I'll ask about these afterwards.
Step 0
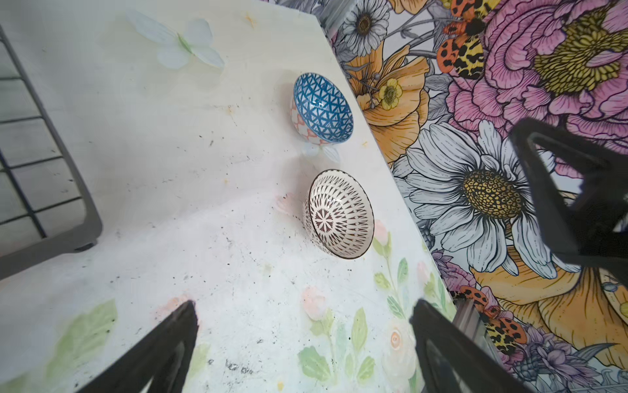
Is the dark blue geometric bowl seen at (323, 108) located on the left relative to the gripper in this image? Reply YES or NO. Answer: NO
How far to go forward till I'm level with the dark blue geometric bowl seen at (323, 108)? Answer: around 358 millimeters
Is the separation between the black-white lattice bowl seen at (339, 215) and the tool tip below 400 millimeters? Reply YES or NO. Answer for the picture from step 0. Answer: YES
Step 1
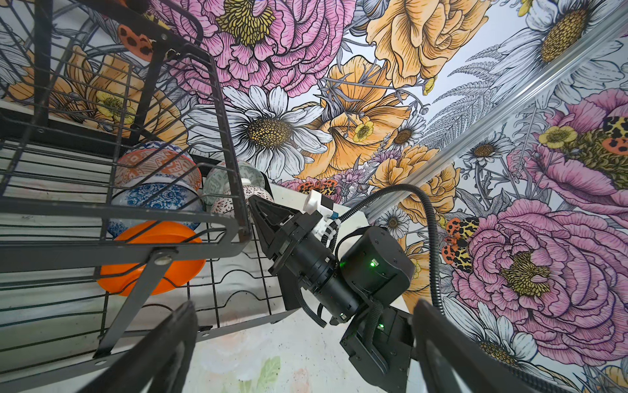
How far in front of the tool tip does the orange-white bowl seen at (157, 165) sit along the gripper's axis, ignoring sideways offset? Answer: around 222 millimeters
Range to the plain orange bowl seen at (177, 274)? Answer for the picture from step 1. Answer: around 310 millimeters
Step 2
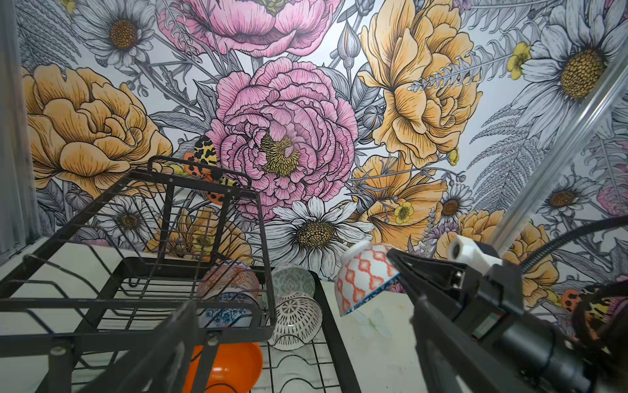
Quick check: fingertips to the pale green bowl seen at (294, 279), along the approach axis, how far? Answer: around 283 millimeters
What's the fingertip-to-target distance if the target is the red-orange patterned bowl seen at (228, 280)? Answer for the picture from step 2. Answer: around 343 millimeters
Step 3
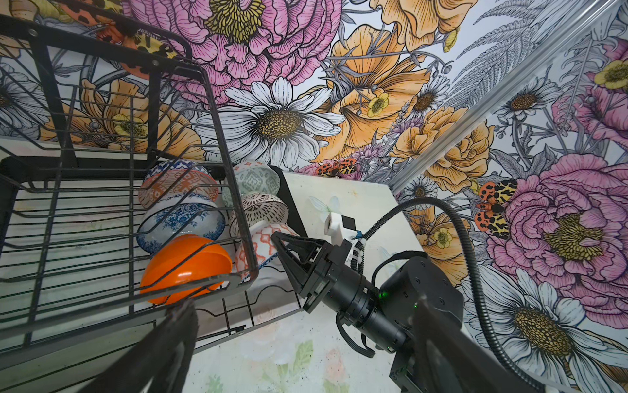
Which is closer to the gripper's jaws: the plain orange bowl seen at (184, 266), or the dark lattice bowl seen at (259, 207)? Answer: the plain orange bowl
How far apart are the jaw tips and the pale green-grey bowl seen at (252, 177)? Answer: around 353 millimeters
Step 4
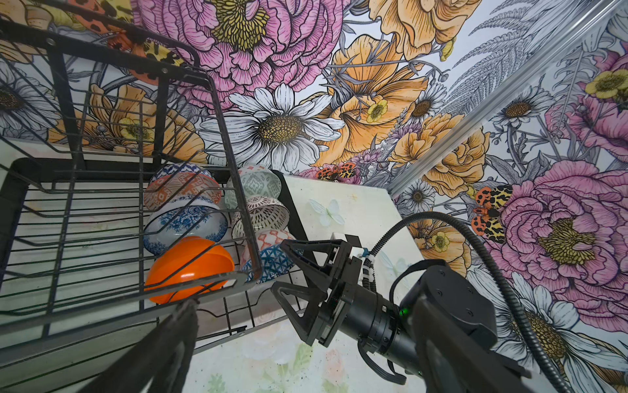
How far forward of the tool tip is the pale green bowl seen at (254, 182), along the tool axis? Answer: around 334 millimeters
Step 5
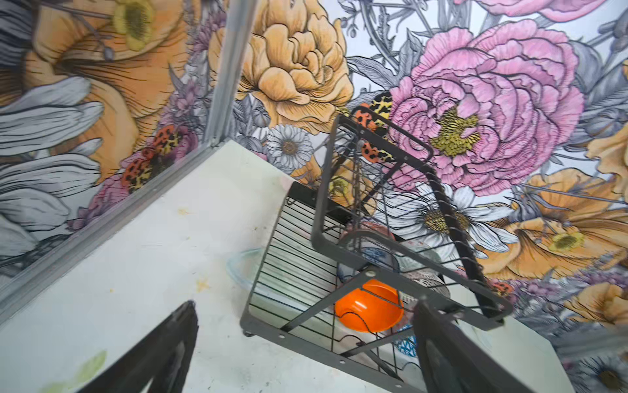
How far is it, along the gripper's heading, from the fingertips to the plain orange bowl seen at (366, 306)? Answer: around 203 millimeters
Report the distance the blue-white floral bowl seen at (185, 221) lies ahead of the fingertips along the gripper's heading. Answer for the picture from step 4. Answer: around 247 millimeters
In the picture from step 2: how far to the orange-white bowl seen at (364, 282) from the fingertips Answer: around 162 millimeters
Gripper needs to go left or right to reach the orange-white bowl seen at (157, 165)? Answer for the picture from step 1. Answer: left
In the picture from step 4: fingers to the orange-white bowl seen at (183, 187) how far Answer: around 305 millimeters
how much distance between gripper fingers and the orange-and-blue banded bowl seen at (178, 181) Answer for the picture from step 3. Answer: around 302 millimeters
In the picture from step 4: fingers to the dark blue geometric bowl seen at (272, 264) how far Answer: around 329 millimeters
